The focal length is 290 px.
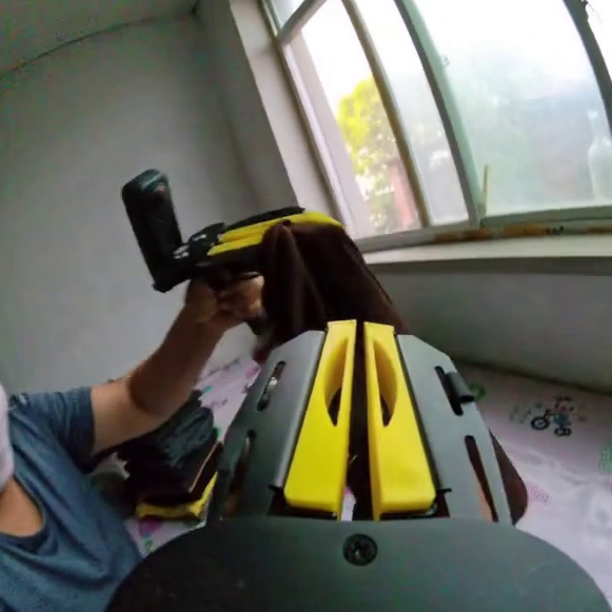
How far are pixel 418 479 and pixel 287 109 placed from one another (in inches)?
67.36

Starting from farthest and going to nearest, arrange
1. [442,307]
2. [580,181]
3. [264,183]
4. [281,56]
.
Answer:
1. [264,183]
2. [281,56]
3. [442,307]
4. [580,181]

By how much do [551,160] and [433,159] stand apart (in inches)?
17.63

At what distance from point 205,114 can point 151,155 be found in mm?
440

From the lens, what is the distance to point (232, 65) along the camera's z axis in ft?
4.54

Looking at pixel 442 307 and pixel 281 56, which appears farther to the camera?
pixel 281 56

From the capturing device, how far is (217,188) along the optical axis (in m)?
1.82

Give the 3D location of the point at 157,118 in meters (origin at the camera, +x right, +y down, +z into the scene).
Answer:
(-0.986, -1.170, 1.566)

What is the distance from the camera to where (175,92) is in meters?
1.56

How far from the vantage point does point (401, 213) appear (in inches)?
50.49

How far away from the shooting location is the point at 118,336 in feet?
5.78

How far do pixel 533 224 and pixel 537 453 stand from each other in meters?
0.70

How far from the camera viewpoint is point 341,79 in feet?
3.80

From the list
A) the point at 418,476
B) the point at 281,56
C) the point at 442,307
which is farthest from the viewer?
the point at 281,56

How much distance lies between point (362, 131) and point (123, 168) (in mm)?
1435

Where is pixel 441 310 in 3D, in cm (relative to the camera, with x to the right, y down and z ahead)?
(50.9, 1.3, 102.9)

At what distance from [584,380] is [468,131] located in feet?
3.00

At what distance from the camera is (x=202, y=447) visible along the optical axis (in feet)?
3.00

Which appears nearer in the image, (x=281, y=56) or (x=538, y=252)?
(x=538, y=252)

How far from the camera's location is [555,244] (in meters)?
0.61

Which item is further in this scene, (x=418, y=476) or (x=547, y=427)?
(x=547, y=427)

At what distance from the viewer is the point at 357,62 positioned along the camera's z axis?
1.03 m

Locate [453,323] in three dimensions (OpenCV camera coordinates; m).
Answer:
(0.549, 0.065, 1.007)
